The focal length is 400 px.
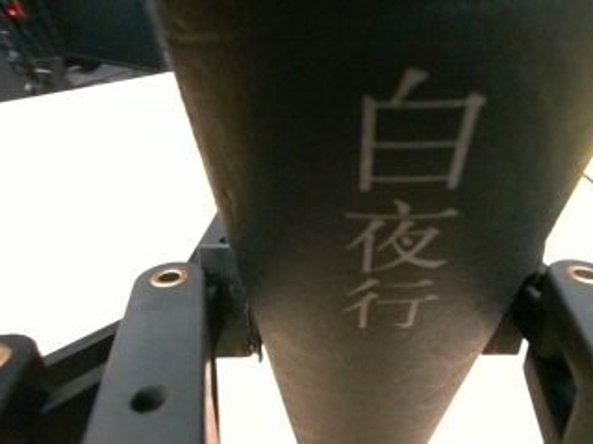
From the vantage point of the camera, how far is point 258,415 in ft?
0.46

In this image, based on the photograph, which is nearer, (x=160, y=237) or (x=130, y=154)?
(x=160, y=237)

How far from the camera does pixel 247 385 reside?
0.484 ft

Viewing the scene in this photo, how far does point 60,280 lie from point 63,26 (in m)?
1.83

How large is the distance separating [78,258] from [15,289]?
0.03 m

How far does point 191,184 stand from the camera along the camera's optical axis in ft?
0.77

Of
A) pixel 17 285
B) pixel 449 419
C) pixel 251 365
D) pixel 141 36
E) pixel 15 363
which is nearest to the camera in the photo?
pixel 15 363

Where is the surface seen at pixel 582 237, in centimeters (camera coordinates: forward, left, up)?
(18.1, -13.7, -0.8)

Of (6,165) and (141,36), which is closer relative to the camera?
(6,165)

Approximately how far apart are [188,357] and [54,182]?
0.23 m

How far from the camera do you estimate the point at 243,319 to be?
0.09 meters

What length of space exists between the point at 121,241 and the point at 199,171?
0.06m

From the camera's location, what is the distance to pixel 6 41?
1.41 metres

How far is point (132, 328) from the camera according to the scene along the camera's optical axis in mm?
64

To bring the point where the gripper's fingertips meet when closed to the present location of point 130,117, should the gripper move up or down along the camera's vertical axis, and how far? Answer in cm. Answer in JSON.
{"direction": "up", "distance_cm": 6.9}

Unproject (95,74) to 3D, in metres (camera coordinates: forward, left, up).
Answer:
(1.836, 0.880, 0.649)

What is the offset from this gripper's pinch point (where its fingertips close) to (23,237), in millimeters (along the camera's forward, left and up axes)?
(110, 153, -13)

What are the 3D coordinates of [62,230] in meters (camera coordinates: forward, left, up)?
(0.218, 0.121, -0.004)

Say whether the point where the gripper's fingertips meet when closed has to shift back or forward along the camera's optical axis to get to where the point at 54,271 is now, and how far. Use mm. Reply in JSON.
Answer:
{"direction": "forward", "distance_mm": 91}

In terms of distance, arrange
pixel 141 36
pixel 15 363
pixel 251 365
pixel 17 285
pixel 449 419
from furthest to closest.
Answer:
pixel 141 36 > pixel 17 285 > pixel 251 365 > pixel 449 419 > pixel 15 363

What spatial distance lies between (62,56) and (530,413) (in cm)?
203.2

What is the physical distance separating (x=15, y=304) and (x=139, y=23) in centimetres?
154.4

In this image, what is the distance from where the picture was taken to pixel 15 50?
144.6 cm

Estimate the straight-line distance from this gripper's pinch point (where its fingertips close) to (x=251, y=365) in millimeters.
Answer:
80

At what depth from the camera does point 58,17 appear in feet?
5.30

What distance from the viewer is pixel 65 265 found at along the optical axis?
0.20m

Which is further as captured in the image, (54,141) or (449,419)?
(54,141)
